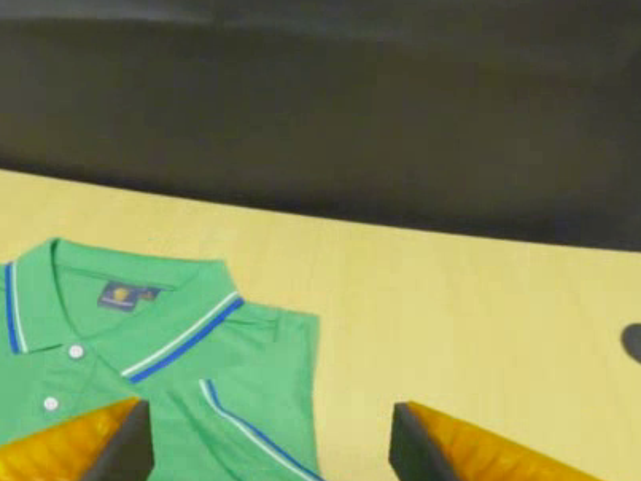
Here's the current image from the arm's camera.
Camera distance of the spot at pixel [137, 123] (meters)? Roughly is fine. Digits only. 0.43
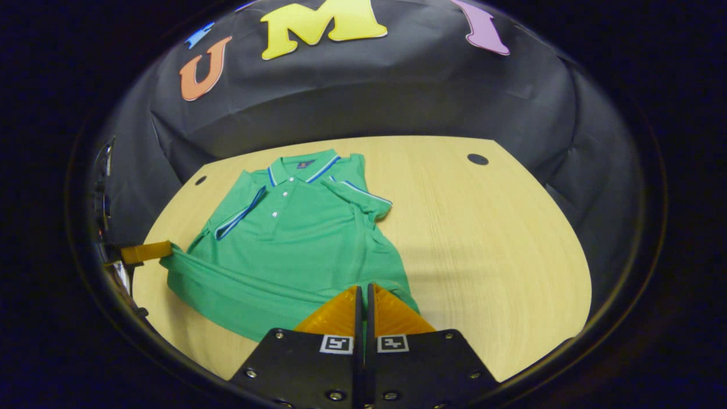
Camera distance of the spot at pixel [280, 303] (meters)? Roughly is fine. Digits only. 0.17
